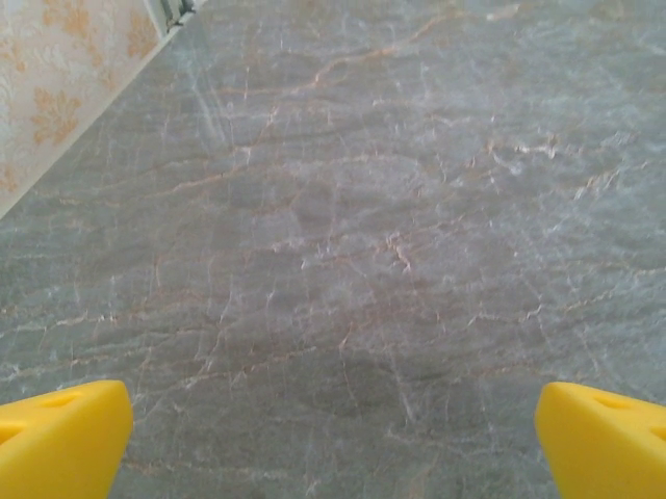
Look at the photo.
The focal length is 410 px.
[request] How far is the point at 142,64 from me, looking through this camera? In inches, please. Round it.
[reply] ~13in.
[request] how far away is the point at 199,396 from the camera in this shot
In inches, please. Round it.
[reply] ~6in.
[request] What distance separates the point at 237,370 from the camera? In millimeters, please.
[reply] ~166mm.
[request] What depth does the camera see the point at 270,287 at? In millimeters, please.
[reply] ~188mm.
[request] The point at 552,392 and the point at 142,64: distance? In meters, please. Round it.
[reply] ~0.36m.
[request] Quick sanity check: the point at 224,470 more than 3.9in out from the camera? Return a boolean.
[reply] True
